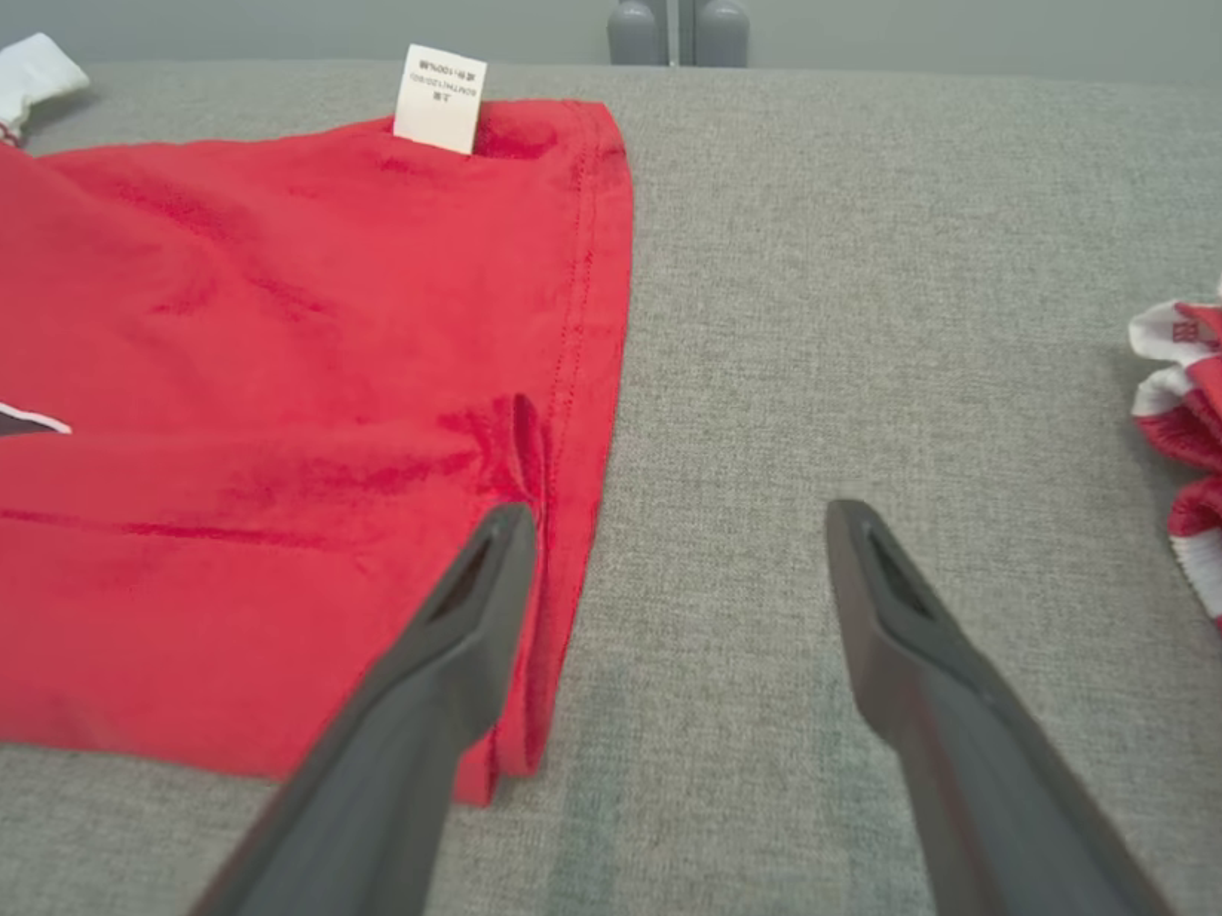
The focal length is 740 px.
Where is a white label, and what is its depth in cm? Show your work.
Position in the image: (443, 82)
Endpoints: (430, 145), (450, 53)
Size in pixels = √((450 - 430)² + (145 - 53)²) = 94 px
True size ≈ 3.1 cm
Depth = focal length · true size / size in pixels = 740 · 3.1 / 94 = 24.4 cm
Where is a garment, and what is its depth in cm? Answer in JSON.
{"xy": [138, 394], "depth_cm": 20.5}
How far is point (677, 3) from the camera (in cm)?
56.7
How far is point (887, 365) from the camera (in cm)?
20.5
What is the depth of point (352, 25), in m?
0.601
